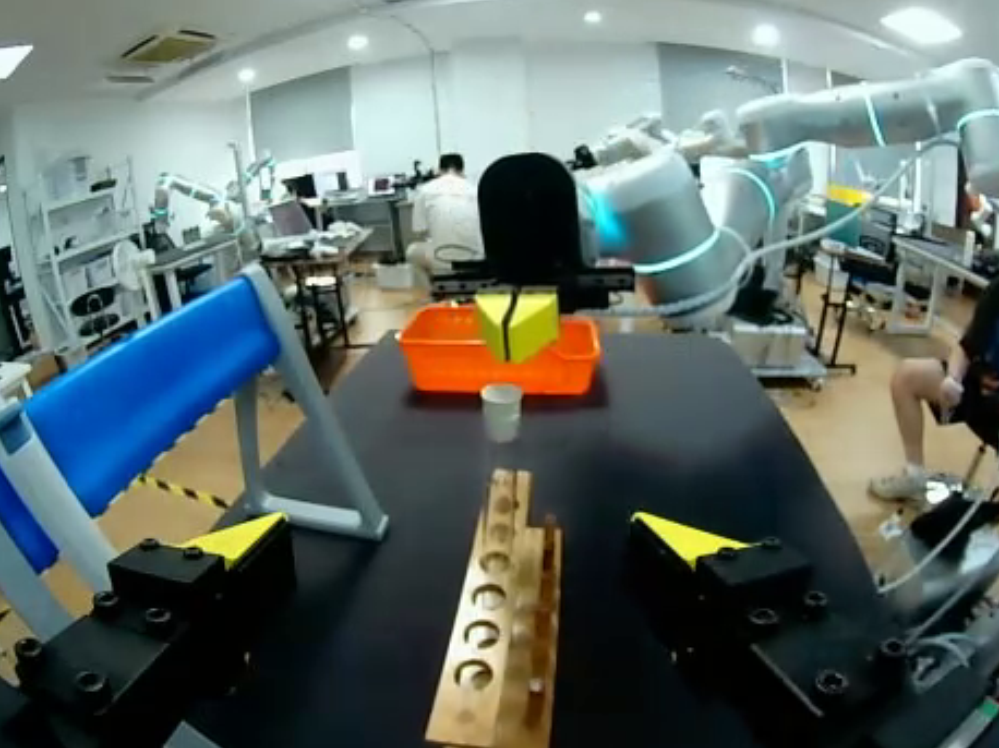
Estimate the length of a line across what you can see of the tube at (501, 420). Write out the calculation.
Real span ≈ 7.2 cm
Edges: (501, 384), (501, 441)
Apparent span = 441 − 384 = 57 px
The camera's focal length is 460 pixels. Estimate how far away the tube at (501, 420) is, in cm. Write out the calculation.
Distance from the camera = focal length × real span / apparent span = 460 × 7.2 / 57 = 58.1 cm
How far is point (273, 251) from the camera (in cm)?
201.0
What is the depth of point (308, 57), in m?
4.200
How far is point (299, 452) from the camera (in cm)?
57.9
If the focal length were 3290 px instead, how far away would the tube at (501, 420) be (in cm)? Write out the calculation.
Distance from the camera = focal length × real span / apparent span = 3290 × 7.2 / 57 = 415.6 cm
